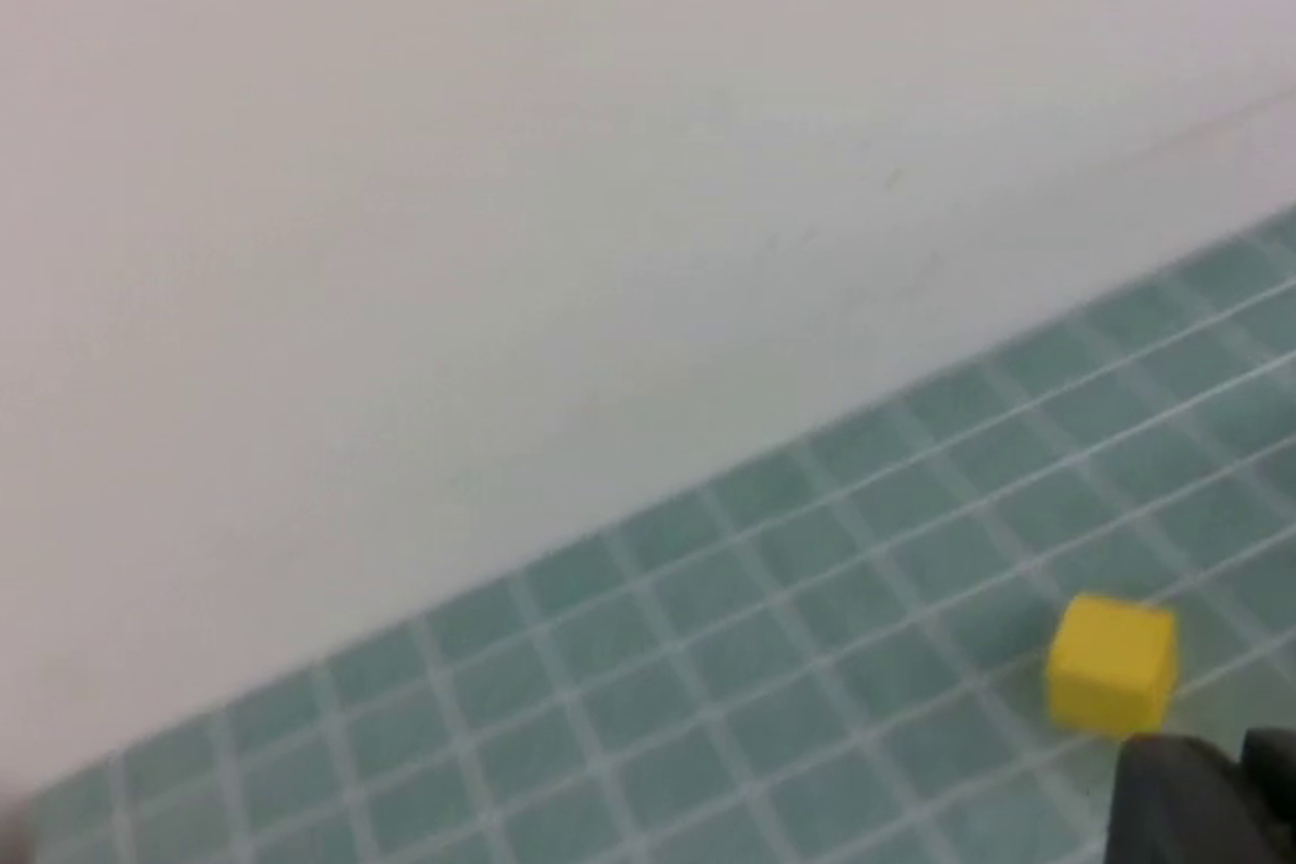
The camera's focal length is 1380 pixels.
[INFO] the yellow block at (1110, 671) width (real) (inches): 1.7
[INFO] estimated depth of the yellow block at (1110, 671) (inches): 18.8
